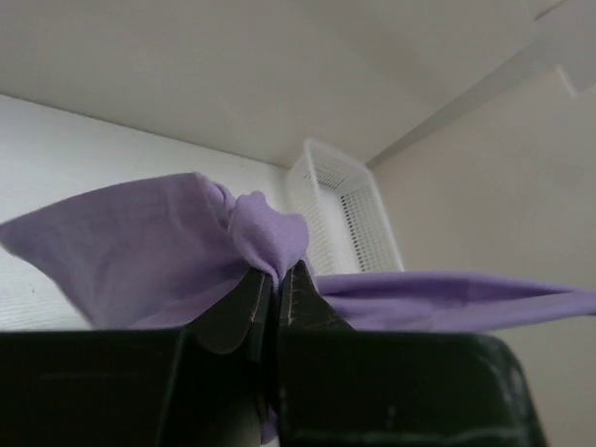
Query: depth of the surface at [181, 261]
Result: 16.2cm
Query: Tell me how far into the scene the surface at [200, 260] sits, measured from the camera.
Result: 16.0cm
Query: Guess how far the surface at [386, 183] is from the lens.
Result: 96.2cm
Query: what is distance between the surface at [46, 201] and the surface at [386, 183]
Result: 73.1cm
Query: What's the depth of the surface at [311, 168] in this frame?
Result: 78.8cm
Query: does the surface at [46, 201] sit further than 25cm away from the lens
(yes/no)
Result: Yes
